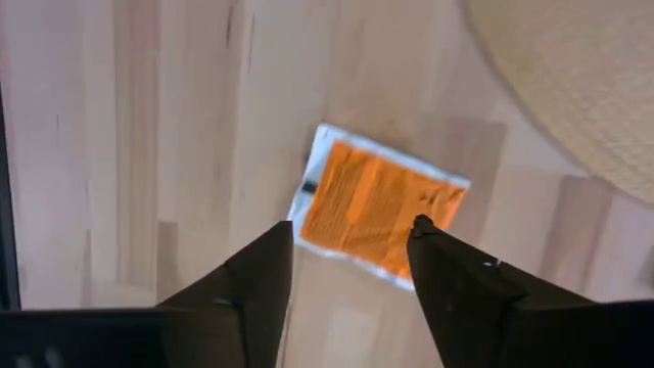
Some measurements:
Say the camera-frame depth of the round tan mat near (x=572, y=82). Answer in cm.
Somewhere near 14.8 cm.

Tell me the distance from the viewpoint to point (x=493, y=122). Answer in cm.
Roughly 15.7 cm.

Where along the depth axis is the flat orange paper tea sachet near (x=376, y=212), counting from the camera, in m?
About 0.168 m from the camera.

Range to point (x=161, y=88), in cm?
About 17.6 cm from the camera.

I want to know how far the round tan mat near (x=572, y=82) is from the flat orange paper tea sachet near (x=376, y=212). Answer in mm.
Looks like 106 mm.

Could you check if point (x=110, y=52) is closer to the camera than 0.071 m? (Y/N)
N

